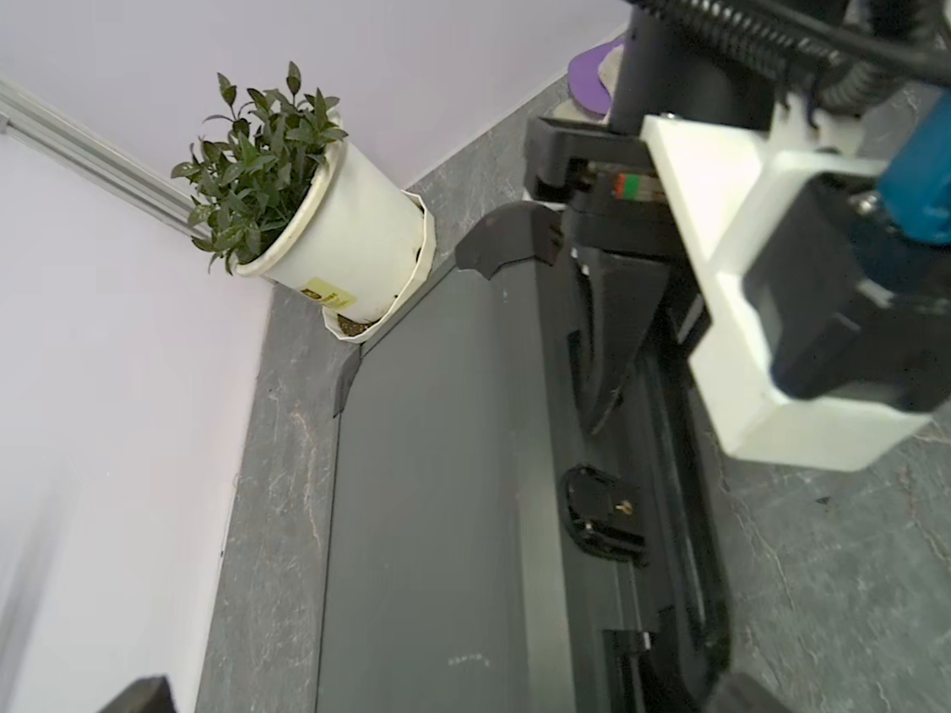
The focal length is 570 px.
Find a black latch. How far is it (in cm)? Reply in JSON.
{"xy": [598, 498], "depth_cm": 19.2}
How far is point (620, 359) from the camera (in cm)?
18.4
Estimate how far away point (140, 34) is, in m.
0.57
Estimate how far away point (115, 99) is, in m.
0.64
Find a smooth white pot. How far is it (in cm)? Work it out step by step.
Position in the image: (345, 252)
Edges: (307, 295), (392, 183)
Span in the image = √((392 - 307)² + (295 - 183)²) = 141 px
Actual span ≈ 12.8 cm
Distance from the camera = focal length × actual span / span in the image = 570 × 12.8 / 141 = 51.7 cm
